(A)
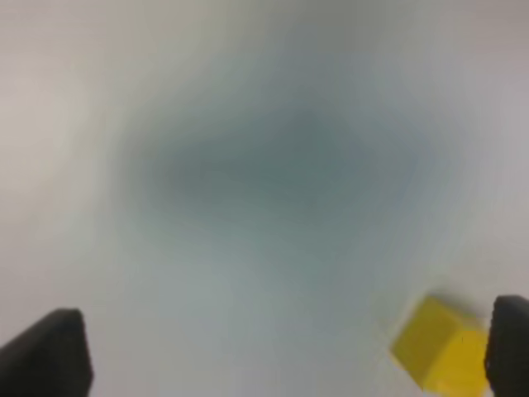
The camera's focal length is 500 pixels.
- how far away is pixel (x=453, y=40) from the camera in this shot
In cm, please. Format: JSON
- {"answer_cm": 26.3}
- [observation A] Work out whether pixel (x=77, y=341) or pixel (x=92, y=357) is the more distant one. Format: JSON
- {"answer": "pixel (x=92, y=357)"}
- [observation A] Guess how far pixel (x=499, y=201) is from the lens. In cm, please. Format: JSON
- {"answer_cm": 29.5}
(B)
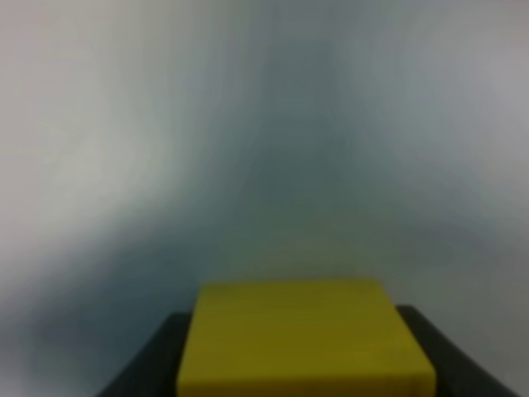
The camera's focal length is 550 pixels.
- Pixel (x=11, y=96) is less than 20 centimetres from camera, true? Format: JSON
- {"answer": true}
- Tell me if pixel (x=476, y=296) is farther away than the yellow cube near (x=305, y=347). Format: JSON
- {"answer": true}
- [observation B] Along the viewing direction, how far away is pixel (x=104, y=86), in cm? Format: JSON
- {"answer_cm": 11.7}
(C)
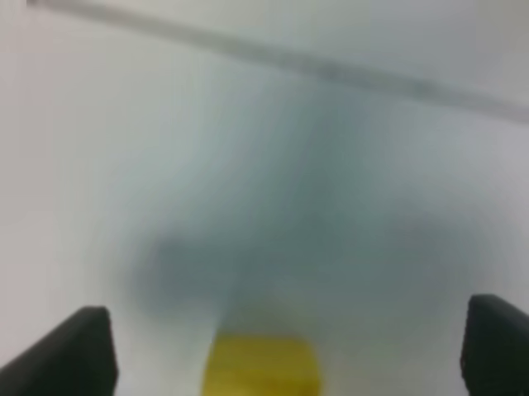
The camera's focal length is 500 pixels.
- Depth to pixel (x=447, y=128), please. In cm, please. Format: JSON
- {"answer_cm": 21.1}
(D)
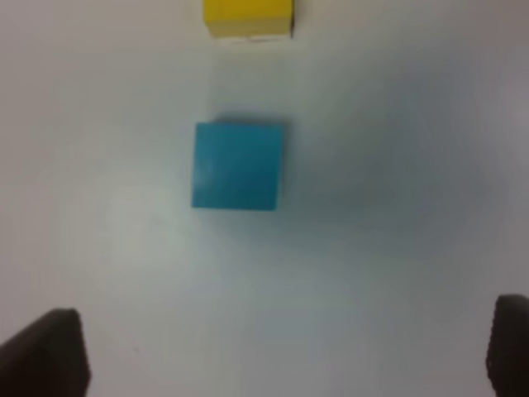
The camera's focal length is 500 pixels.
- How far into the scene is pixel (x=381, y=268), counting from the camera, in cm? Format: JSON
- {"answer_cm": 28.2}
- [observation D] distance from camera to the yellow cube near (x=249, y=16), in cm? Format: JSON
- {"answer_cm": 23.2}
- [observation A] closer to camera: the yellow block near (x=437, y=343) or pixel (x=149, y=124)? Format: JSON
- {"answer": "pixel (x=149, y=124)"}
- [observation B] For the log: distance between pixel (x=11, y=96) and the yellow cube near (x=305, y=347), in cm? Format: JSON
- {"answer_cm": 8.0}
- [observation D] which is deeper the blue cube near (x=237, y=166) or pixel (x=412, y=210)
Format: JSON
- {"answer": "pixel (x=412, y=210)"}
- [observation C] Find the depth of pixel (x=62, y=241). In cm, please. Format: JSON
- {"answer_cm": 20.2}
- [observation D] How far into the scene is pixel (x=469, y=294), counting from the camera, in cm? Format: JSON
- {"answer_cm": 28.4}
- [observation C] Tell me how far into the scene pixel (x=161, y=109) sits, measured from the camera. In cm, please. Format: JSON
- {"answer_cm": 20.2}
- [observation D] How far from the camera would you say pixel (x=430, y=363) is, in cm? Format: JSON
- {"answer_cm": 28.7}
